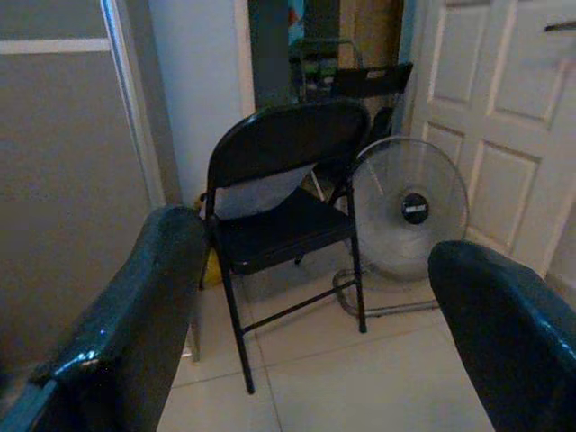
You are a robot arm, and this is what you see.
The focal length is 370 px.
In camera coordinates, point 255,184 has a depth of 85.5 centimetres.
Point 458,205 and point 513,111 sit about 31.4 centimetres from each other.
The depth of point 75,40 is 69.0 centimetres.
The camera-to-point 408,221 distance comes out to 105.2 centimetres.
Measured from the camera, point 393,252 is 106.6 centimetres away.
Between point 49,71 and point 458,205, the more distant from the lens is point 458,205.
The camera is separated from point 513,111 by 107.9 centimetres.
